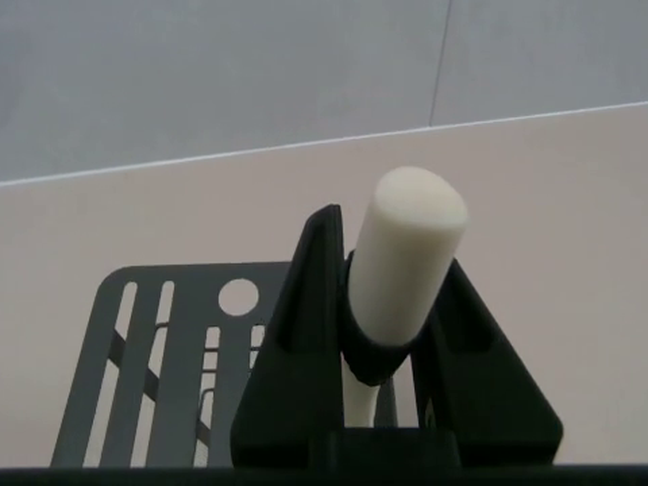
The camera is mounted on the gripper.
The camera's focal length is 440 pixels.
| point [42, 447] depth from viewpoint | 34.2cm. |
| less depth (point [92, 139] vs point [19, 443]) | Point [19, 443]. |
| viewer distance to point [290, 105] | 54.7cm. |
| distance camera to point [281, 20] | 46.9cm. |
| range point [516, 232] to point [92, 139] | 50.3cm. |
